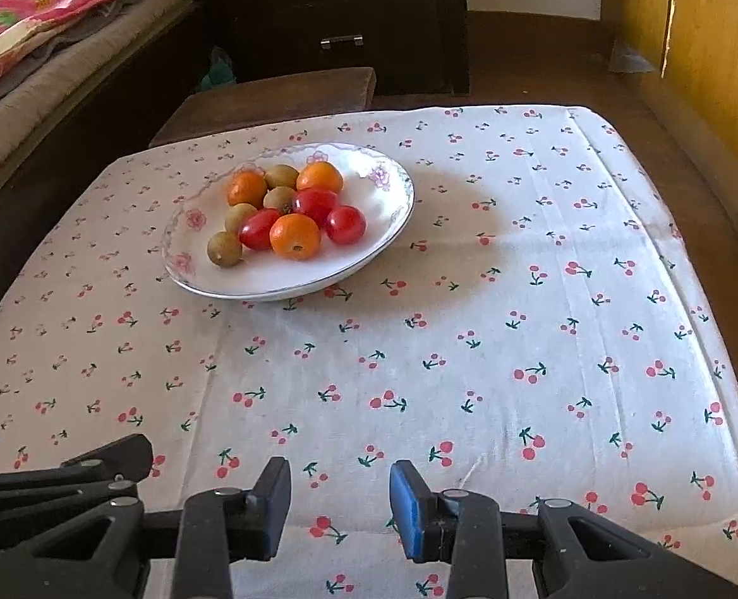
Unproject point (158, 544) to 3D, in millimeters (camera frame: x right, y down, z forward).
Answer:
(-40, 46, 75)

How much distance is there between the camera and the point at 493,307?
0.929ft

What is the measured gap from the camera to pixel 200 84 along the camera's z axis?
873mm

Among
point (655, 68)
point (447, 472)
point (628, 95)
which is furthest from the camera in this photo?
point (628, 95)

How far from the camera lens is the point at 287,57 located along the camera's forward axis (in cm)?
96.9

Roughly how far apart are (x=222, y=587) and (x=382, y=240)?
0.805 ft

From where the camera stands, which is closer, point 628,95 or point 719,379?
point 719,379

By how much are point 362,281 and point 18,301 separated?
0.322 m

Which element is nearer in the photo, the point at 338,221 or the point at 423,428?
the point at 423,428

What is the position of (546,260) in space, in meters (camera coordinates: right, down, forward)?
(0.120, -0.029, 0.304)

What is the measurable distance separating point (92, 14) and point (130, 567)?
2.680ft

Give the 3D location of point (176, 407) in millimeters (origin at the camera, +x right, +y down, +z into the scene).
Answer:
(-116, 63, 262)

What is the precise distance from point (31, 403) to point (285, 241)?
0.222 metres

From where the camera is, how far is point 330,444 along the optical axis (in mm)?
236

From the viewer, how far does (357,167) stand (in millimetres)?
372

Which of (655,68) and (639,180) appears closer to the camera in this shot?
(639,180)

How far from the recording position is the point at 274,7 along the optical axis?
2.879ft

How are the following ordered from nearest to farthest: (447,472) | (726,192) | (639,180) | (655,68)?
(447,472), (639,180), (726,192), (655,68)

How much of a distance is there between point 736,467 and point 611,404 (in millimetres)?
85

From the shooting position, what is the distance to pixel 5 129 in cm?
38.9

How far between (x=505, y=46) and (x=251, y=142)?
1097 mm

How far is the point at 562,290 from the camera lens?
28.5cm

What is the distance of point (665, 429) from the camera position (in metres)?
0.210
